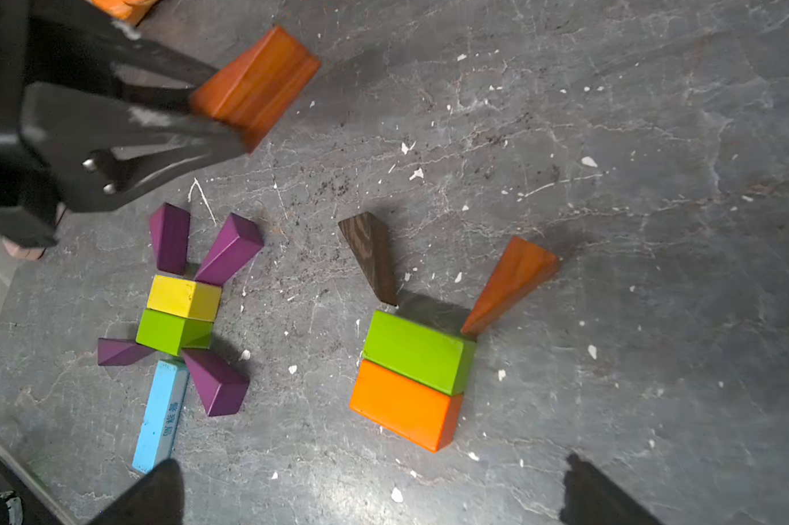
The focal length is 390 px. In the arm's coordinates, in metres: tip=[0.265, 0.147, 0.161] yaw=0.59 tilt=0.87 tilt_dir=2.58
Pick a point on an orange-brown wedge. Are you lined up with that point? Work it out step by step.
Orange-brown wedge: pixel (509, 286)
Where the gripper would land if it went straight down: (496, 427)
Offset right in the image ≈ 0.018 m
Offset up in the image ≈ 0.068 m
Image right, in the arm's axes = (cos(yaw), sin(yaw)) = (cos(0.59), sin(0.59)) = (0.831, 0.556)
Image up, in the arm's axes = (-sin(yaw), cos(yaw)) = (-0.556, 0.831)
Move = offset right * image right + offset up * image up = 0.018 * (0.831, 0.556) + 0.068 * (-0.556, 0.831) = (-0.023, 0.067) m
Goal = tip + move = (0.265, 0.147) + (-0.023, 0.067) = (0.242, 0.214) m
Length of the move = sqrt((-0.023)^2 + 0.067^2) = 0.071 m
Lined up (within 0.02 m)? 0.071 >= 0.02, so no
